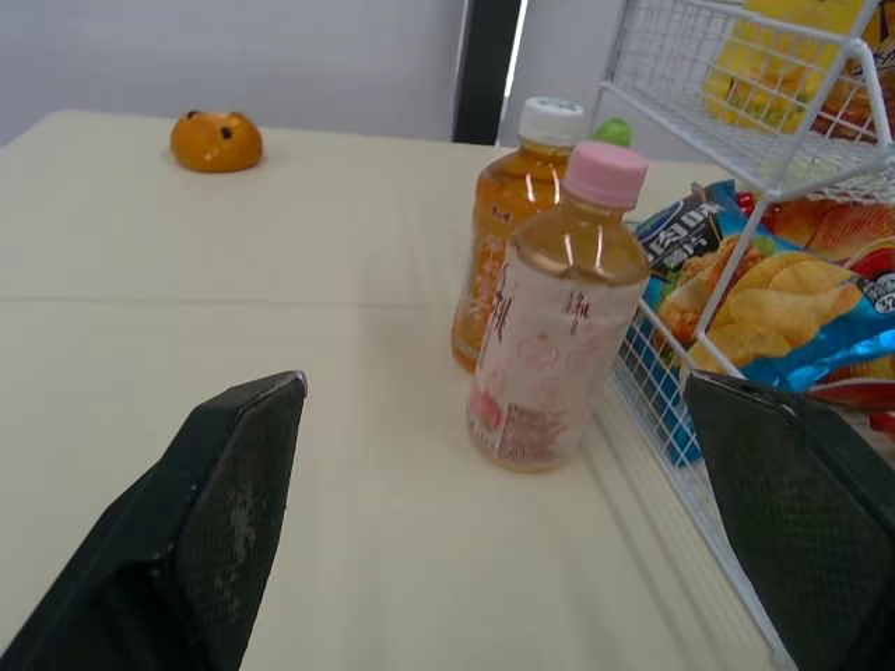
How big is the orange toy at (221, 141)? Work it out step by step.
Real size ~ 8.4 cm
Opposite edges: (171, 141), (262, 141)
Size in pixels = 262 - 171 = 91 px
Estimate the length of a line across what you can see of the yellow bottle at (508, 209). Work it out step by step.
Real size ~ 13.5 cm
Opposite edges: (454, 316), (563, 101)
Size in pixels = sqrt((563 - 454)**2 + (316 - 101)**2) = 241 px
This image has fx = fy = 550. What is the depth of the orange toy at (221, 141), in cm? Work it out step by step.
Distance = focal length * real size / size in pixels = 550 * 8.4 / 91 = 50.8 cm
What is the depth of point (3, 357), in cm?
29.6
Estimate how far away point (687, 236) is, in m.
0.331
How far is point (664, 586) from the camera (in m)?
0.237
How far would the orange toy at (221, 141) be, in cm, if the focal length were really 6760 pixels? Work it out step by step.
Distance = focal length * real size / size in pixels = 6760 * 8.4 / 91 = 624.0 cm
